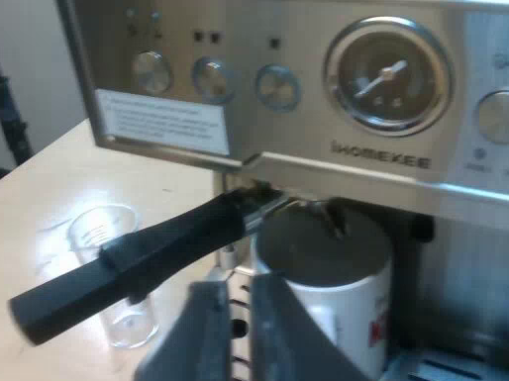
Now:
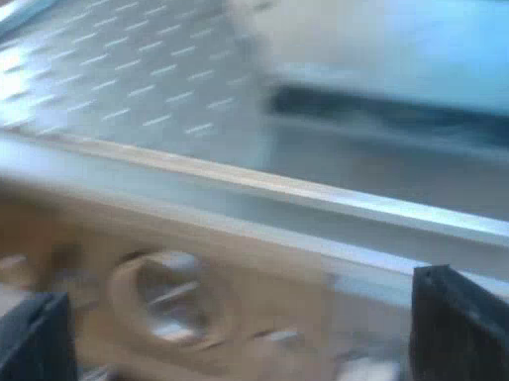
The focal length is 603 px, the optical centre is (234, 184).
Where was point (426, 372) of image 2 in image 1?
on the gripper
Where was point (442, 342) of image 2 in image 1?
on the gripper
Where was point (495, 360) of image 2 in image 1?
on the gripper
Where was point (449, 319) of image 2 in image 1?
on the gripper
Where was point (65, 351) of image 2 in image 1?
on the gripper
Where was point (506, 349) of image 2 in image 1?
on the gripper
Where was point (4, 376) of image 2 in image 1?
on the gripper
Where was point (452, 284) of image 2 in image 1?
on the gripper
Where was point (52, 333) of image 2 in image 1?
on the gripper
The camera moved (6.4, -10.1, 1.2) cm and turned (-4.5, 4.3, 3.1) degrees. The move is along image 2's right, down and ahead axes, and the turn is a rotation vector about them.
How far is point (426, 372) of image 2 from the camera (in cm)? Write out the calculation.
Same point in image 1: it moves with the camera, so can't triangulate
Depth ~ 10.6 cm
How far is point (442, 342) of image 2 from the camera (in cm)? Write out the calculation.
Same point in image 1: it moves with the camera, so can't triangulate
Depth ~ 10.1 cm
